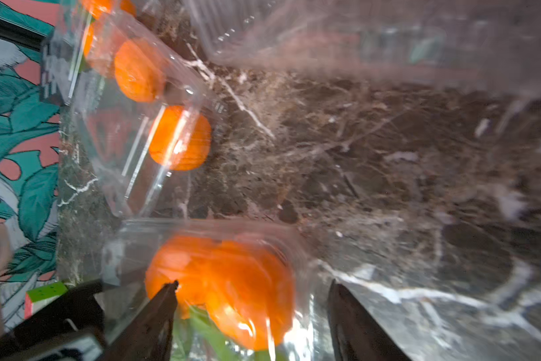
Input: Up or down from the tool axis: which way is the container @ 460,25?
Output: Up.
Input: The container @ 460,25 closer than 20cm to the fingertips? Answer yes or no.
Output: yes
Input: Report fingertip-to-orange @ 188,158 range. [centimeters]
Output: Approximately 12.2cm.
